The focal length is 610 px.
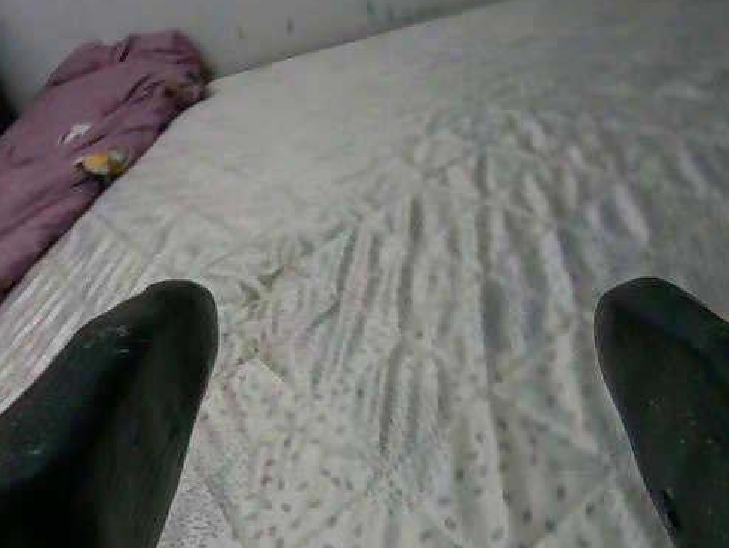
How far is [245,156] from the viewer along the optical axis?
0.95 meters

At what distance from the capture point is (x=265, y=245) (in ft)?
2.29

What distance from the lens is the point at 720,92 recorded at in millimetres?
667

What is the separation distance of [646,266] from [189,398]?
465 millimetres

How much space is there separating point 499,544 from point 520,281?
0.23 m

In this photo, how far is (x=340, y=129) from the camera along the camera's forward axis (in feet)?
2.98

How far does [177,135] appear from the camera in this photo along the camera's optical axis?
114.9 cm

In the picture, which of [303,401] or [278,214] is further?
[278,214]

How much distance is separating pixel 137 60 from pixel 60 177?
423 millimetres

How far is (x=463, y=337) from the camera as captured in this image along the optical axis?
0.48 meters

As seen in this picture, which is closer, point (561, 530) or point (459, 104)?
point (561, 530)

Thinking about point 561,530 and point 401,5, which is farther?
point 401,5

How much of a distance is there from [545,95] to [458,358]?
47.7 cm

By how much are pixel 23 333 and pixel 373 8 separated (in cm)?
95.4

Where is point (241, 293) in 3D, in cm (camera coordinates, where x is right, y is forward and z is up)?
(-12.9, 63.5, -2.0)

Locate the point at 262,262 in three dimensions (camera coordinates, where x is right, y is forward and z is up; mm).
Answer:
(-114, 673, 13)

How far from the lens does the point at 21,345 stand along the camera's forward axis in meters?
0.70

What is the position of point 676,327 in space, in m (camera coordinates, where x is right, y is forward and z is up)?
(0.042, 0.081, -0.007)

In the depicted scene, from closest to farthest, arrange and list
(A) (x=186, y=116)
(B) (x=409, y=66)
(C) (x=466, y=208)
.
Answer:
(C) (x=466, y=208), (B) (x=409, y=66), (A) (x=186, y=116)

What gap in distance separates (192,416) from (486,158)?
0.65 meters

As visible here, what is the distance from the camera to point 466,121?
2.638 ft

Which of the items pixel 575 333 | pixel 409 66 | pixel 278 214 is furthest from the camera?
pixel 409 66

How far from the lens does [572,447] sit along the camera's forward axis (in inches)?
14.70
